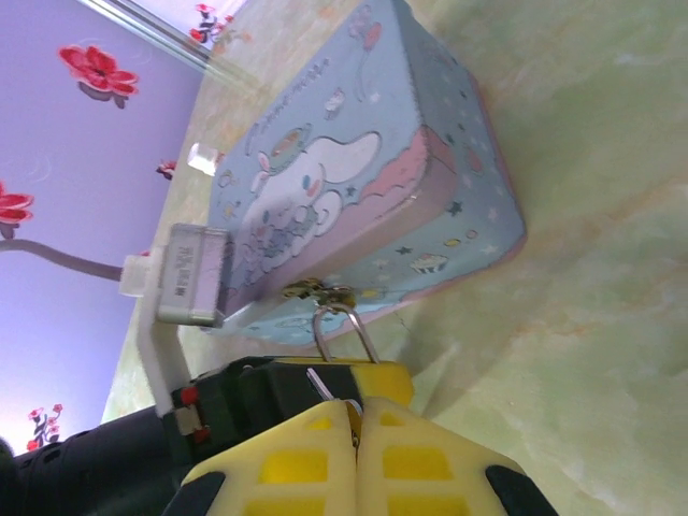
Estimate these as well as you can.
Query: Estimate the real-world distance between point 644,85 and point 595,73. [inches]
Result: About 0.9 in.
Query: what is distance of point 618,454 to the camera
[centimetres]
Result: About 14.0 cm.
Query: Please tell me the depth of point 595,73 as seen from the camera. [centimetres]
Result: About 18.5 cm.
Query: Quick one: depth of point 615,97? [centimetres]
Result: About 17.5 cm.
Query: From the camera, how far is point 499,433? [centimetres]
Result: About 17.1 cm.
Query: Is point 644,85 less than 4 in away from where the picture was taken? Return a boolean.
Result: False
